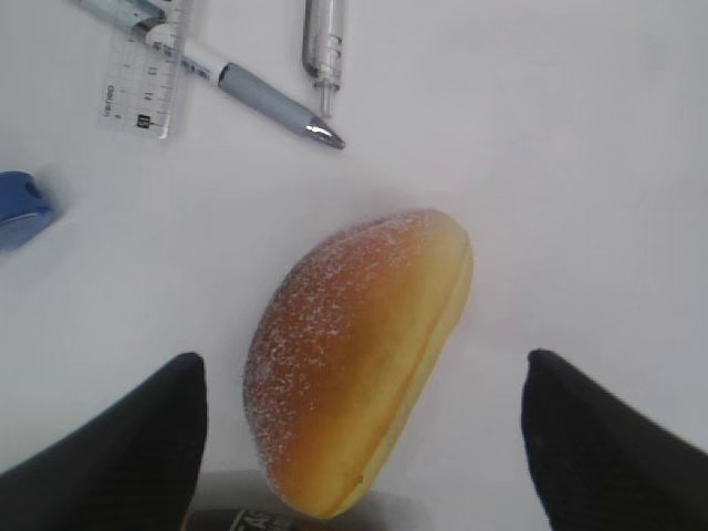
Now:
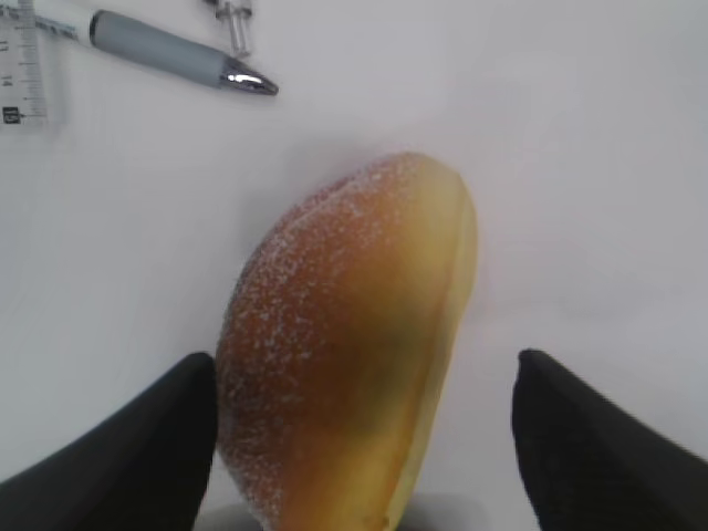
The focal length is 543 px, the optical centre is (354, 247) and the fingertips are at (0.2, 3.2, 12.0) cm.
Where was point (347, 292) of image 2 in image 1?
[372, 294]
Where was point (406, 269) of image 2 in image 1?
[417, 287]
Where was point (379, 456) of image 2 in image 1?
[368, 423]
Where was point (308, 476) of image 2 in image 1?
[313, 425]
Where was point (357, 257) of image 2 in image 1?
[385, 271]
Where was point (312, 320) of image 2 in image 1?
[344, 308]
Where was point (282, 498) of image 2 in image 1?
[289, 440]
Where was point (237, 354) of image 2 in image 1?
[285, 322]
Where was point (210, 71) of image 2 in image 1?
[298, 122]
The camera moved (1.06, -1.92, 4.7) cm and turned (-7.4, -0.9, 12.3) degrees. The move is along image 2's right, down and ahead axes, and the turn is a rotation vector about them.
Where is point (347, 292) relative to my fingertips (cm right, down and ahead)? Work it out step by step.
In image 1: (372, 294)
Lens distortion: small
Without the rotation = (372, 294) rotated by (7.4, 0.9, -12.3) degrees = (383, 218)
Disparity in y = 218 - 292 = -74 px
Pixels from centre = 218 - 247 = -29 px
Depth = (focal length * move down - pixels from centre * move ahead) / disparity = (543 * (-1.92) - (-29) * 4.7) / (-74) = (-1042.56 - (-136.3)) / (-74) = -906.26 / (-74) = 12.2 cm
Right of the camera = (x - centre x) * depth / focal length = (347 - 354) * 12.2 / 543 = -0.2 cm
Down from the camera = (y - centre y) * depth / focal length = (292 - 247) * 12.2 / 543 = 1.0 cm
From the fingertips = (right, down, depth) - fingertips = (-0.2, 1.0, 12.2) - (0.2, 3.2, 12.0) = (-0.4, -2.2, 0.2) cm
Between the fingers? no
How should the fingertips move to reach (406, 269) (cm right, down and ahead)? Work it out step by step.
In image 1: (417, 287)
Lens distortion: small
Without the rotation = (417, 287) rotated by (7.4, 0.9, -12.3) degrees = (425, 202)
Disparity in y = 202 - 269 = -67 px
Pixels from centre = 202 - 247 = -45 px
Depth = (focal length * move down - pixels from centre * move ahead) / disparity = (543 * (-1.92) - (-45) * 4.7) / (-67) = (-1042.56 - (-211.5)) / (-67) = -831.06 / (-67) = 12.4 cm
Right of the camera = (x - centre x) * depth / focal length = (406 - 354) * 12.4 / 543 = 1.2 cm
Down from the camera = (y - centre y) * depth / focal length = (269 - 247) * 12.4 / 543 = 0.5 cm
From the fingertips = (right, down, depth) - fingertips = (1.2, 0.5, 12.4) - (0.2, 3.2, 12.0) = (1.0, -2.7, 0.4) cm
Between the fingers? no
